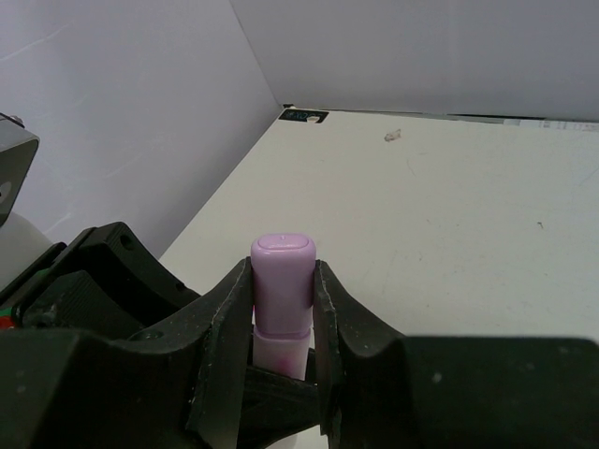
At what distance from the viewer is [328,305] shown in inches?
3.84

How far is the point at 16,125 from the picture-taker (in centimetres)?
11.3

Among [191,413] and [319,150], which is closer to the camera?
[191,413]

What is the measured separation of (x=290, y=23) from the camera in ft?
2.071

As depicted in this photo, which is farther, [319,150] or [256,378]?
[319,150]

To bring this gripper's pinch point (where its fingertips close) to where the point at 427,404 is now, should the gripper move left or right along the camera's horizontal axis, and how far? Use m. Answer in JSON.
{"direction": "right", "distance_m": 0.017}

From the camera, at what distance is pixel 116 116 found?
0.551m

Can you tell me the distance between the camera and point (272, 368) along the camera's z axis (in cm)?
15.4

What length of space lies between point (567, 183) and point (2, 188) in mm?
534

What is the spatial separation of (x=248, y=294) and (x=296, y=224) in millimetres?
437

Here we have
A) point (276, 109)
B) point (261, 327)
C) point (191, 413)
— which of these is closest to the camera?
point (191, 413)

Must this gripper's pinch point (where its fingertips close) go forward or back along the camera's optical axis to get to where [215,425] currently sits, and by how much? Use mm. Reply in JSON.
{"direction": "back", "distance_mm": 73}

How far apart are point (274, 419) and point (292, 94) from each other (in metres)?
0.710

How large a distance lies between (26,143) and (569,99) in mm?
619

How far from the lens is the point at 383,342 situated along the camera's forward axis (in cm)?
7.1

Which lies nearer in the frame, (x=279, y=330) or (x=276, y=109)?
(x=279, y=330)

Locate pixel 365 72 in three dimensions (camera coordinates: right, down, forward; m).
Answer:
(0.114, -0.274, 0.635)

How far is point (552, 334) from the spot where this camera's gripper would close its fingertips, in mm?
332

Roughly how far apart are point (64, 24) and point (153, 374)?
58.7 centimetres

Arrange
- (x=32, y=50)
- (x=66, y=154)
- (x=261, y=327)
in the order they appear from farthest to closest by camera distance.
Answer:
1. (x=66, y=154)
2. (x=32, y=50)
3. (x=261, y=327)

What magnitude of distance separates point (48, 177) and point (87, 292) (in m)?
0.476

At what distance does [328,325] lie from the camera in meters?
0.085

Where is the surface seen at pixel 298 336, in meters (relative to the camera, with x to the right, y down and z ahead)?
(-0.001, 0.042, 0.145)

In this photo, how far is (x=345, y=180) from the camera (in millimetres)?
579

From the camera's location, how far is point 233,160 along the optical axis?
751mm

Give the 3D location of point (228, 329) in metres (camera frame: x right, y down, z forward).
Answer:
(-0.017, 0.024, 0.089)

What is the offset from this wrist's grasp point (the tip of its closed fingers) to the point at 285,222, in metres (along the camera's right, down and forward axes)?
(-0.015, -0.029, 0.418)
